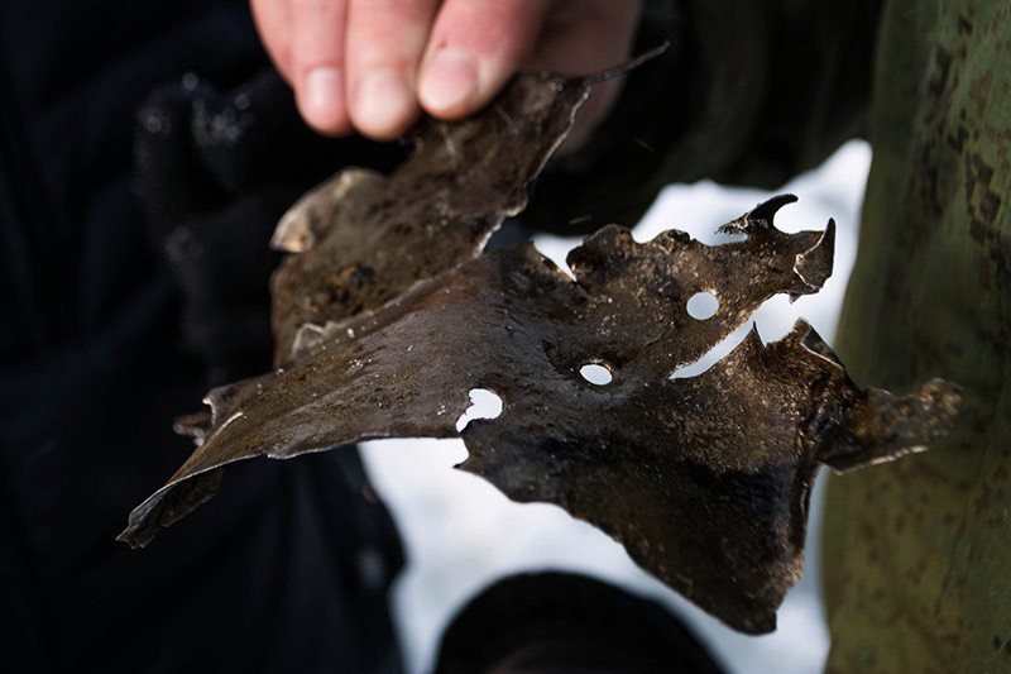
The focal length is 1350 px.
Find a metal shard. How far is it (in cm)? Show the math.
Location: (537, 342)
Edges: (278, 291), (929, 443)
Span in pixels = √((929 − 278)² + (443 − 291)²) = 669 px
Real span ≈ 13.5 cm
Depth = focal length × real span ÷ span in pixels = 1350 × 13.5 ÷ 669 = 27.2 cm
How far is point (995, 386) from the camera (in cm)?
29.3
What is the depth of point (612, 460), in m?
0.261
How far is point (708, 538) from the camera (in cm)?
25.4
